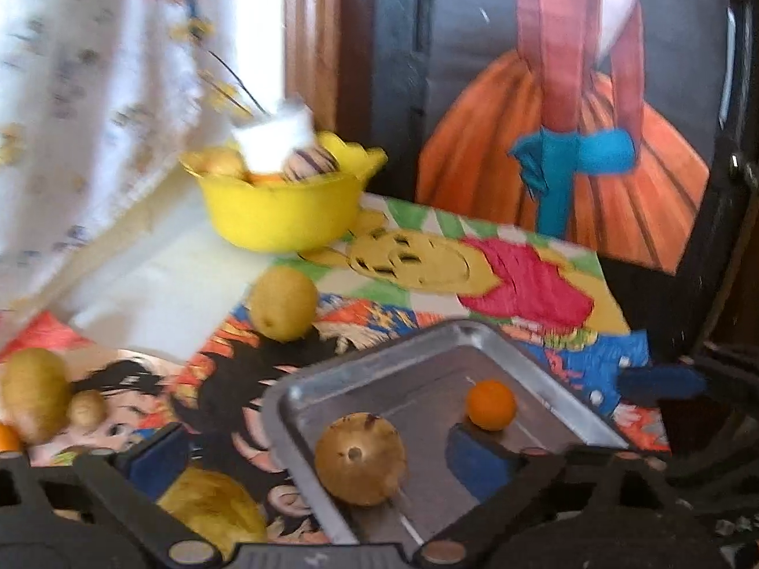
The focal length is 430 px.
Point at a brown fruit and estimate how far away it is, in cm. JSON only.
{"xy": [360, 461], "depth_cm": 20.9}
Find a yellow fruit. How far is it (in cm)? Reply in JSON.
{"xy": [283, 296], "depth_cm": 31.7}
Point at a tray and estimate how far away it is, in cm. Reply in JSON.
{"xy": [415, 380], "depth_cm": 30.5}
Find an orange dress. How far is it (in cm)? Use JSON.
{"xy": [637, 215], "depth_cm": 64.1}
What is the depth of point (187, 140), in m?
0.440
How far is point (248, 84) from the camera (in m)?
0.534
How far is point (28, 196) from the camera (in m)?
0.247
